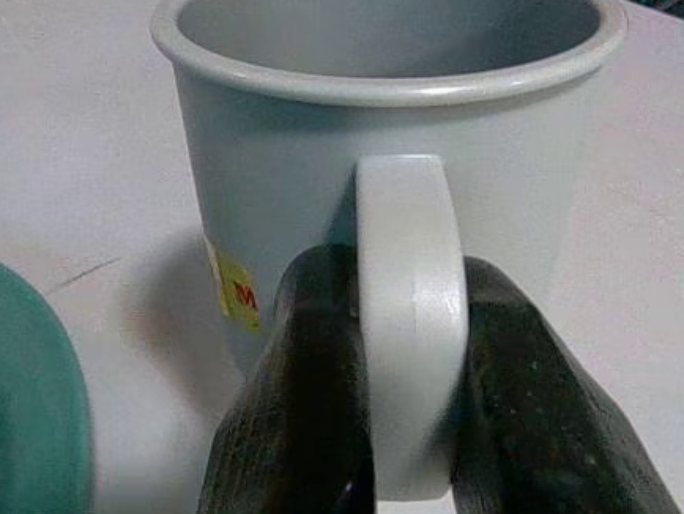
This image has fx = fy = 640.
Measured from the camera, point <683, 290> is 24.3 cm away.
Measured from the camera, point <338, 309> is 7.4 cm away.
Measured from the camera, point <43, 486> is 17.0 cm away.
Measured from the camera, point <85, 298> is 23.6 cm away.
